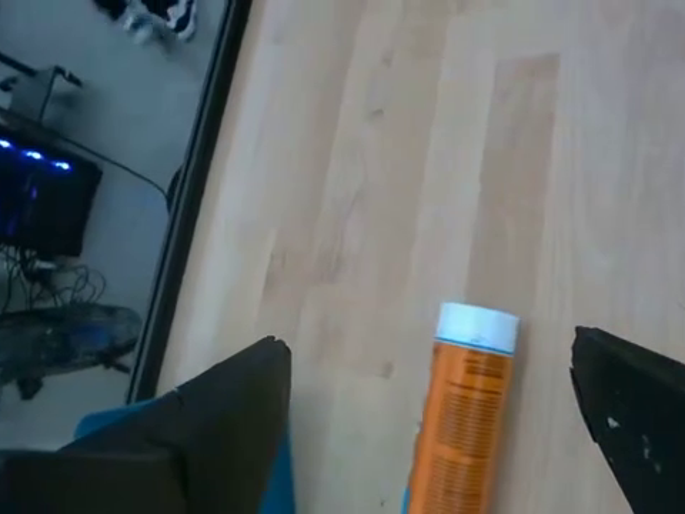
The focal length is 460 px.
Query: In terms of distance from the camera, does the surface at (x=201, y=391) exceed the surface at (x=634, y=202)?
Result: no
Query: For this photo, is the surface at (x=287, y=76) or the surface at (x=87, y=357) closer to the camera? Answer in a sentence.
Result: Between the surface at (x=287, y=76) and the surface at (x=87, y=357), the lens is nearest to the surface at (x=287, y=76).
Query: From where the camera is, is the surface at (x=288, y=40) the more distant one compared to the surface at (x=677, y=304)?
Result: yes
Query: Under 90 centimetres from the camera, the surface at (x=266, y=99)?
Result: yes
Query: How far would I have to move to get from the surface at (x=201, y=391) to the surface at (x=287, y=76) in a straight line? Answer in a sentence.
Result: Going straight from the surface at (x=201, y=391) to the surface at (x=287, y=76) covers 44.5 centimetres.
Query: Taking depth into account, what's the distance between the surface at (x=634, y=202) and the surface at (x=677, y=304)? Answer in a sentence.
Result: Going straight from the surface at (x=634, y=202) to the surface at (x=677, y=304) covers 6.7 centimetres.
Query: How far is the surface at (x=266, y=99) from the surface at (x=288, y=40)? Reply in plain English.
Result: Straight-line distance, the surface at (x=266, y=99) to the surface at (x=288, y=40): 6.7 centimetres.
